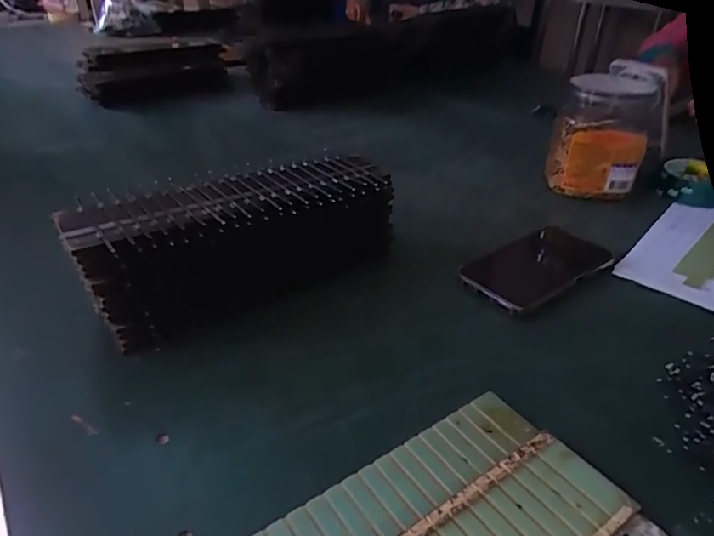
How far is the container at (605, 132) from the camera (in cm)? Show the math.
Opposite edges: (620, 66), (619, 198)
Actual size ~ 17.2 cm
Size in pixels = sqrt((620 - 619)**2 + (198 - 66)**2) = 132 px
Focal length ~ 510 px
Distance from the camera = focal length * actual size / size in pixels = 510 * 17.2 / 132 = 66.5 cm
